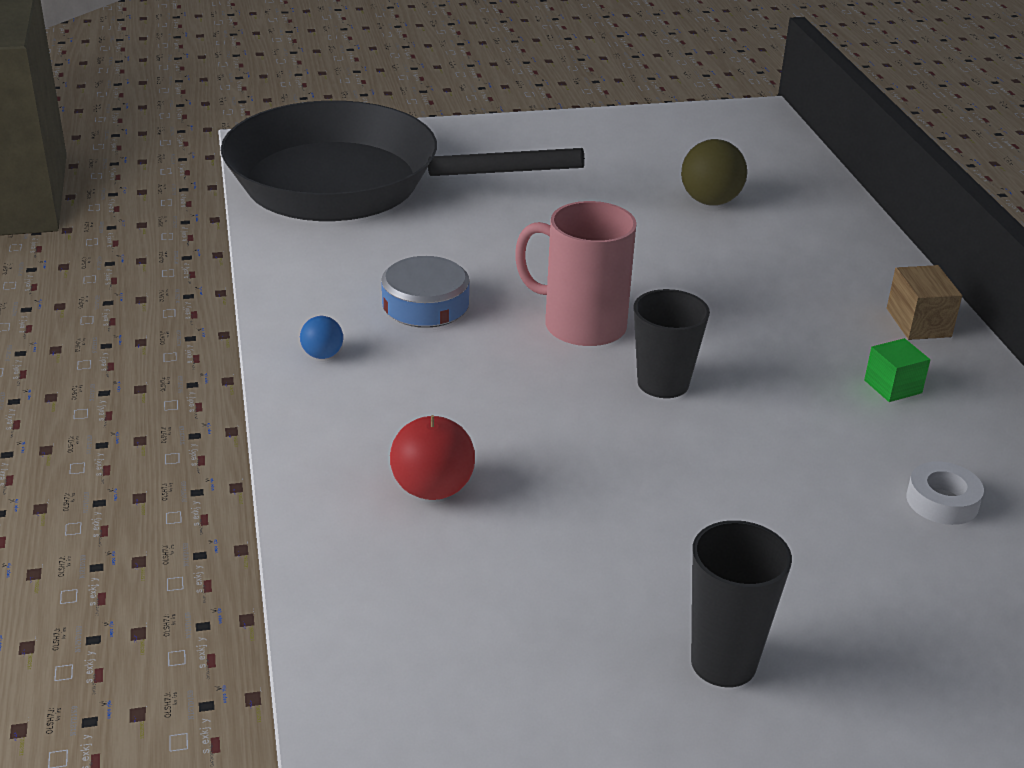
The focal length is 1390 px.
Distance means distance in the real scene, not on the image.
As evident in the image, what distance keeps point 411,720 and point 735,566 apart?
0.247 metres

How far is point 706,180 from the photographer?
1.517 m

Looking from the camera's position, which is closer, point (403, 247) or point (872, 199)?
point (403, 247)

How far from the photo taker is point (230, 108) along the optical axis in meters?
3.863

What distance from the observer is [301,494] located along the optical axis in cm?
113.0

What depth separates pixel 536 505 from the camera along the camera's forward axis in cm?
112.7

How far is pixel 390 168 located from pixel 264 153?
0.488 feet

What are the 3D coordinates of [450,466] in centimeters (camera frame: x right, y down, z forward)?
(-4.8, 6.5, 109.3)

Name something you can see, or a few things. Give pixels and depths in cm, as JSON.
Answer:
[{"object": "cup", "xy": [734, 606], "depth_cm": 91.8}]

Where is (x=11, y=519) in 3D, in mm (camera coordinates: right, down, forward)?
(-875, 237, 2438)

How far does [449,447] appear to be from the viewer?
3.590 feet

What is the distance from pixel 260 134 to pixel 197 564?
982 millimetres

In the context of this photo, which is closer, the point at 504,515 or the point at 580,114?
the point at 504,515

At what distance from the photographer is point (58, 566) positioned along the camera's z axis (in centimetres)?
234.4

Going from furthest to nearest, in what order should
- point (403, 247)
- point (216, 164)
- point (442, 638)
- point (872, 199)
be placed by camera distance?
1. point (216, 164)
2. point (872, 199)
3. point (403, 247)
4. point (442, 638)

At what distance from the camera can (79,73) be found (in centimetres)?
402.8

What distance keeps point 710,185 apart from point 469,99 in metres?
2.537

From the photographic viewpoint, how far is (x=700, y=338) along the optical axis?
1224mm
